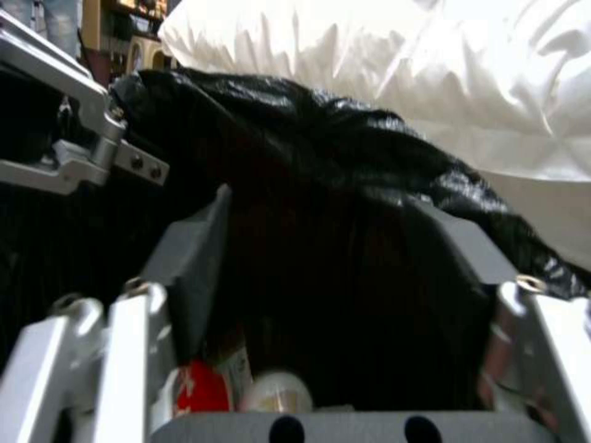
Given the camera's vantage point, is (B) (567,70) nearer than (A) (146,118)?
No

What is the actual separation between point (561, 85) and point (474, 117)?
0.078m

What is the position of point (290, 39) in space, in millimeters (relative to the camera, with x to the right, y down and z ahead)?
(-14, -261, 569)

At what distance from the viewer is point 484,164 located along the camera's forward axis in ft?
1.152

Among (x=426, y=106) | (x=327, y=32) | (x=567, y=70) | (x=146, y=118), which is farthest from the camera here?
(x=327, y=32)

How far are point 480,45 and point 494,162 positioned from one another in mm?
106

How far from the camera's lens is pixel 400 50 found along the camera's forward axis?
0.420m

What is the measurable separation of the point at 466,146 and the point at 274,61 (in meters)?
0.378

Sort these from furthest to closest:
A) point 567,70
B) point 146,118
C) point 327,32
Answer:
point 327,32, point 567,70, point 146,118

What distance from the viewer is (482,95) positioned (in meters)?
0.343

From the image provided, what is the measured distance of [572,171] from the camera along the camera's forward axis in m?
0.297

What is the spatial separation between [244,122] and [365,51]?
14.14 inches

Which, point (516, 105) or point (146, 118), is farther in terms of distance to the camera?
point (516, 105)

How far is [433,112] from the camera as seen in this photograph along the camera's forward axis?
38.5cm

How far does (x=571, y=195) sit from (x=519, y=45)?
13.3 cm

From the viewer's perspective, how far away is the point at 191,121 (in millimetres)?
163

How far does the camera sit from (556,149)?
0.304 meters

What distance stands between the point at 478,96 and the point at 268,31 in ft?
1.368

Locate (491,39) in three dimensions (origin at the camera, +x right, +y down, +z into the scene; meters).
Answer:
(0.226, -0.161, 0.346)

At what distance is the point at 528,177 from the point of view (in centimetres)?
32.7

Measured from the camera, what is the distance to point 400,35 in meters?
0.425

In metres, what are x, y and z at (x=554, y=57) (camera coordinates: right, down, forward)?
(0.263, -0.127, 0.304)

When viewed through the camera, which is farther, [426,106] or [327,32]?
[327,32]
